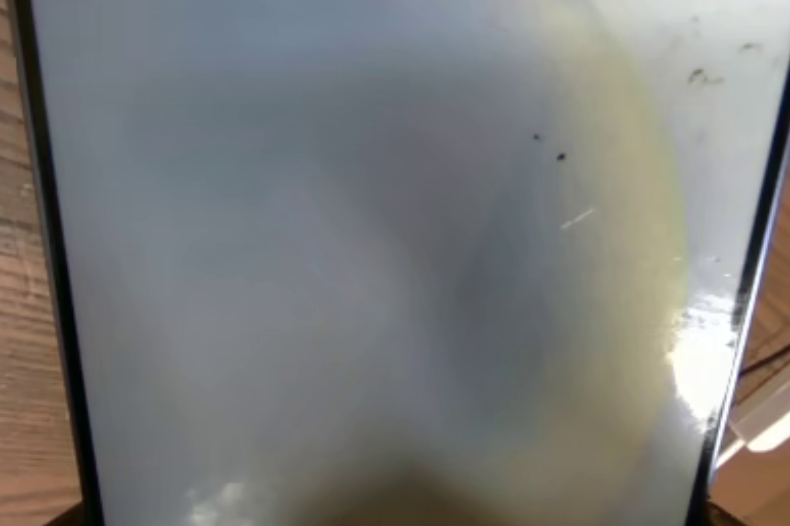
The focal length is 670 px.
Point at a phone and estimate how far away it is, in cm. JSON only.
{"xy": [412, 142], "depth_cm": 6.3}
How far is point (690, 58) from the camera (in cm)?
6.2
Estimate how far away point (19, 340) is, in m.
0.160
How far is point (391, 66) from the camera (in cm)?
6.1
